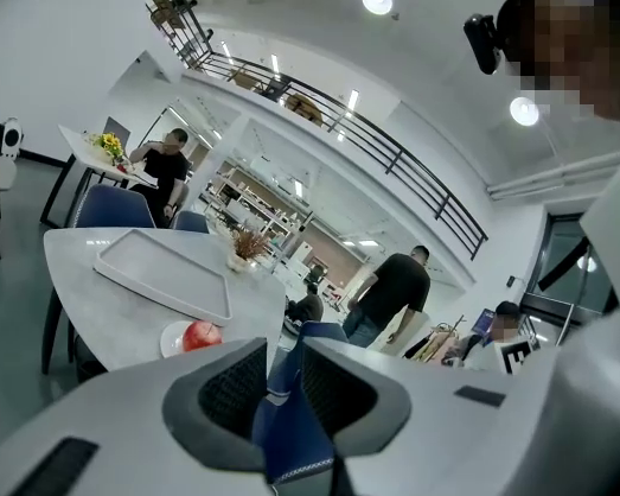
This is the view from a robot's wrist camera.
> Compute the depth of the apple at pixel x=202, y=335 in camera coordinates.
0.28 m, roughly.
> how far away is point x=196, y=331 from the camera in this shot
That's 0.28 m.
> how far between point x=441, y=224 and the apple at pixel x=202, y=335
Approximately 3.71 m.
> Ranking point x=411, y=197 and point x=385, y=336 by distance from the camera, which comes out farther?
The more distant is point x=385, y=336.
